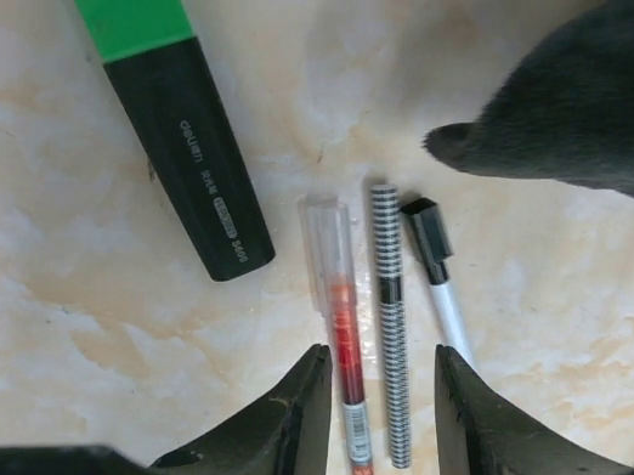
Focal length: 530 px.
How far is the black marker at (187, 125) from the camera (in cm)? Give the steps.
Physical size ≈ 2.7 cm
Edges: (142, 145), (224, 109)
Size in pixels = sqrt((224 - 142)^2 + (145 - 109)^2) = 90 px
Depth = focal length * physical size / size in pixels = 530 * 2.7 / 90 = 15.9 cm
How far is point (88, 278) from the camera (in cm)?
17.4
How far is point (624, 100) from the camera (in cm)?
12.3
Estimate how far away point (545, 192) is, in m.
0.230
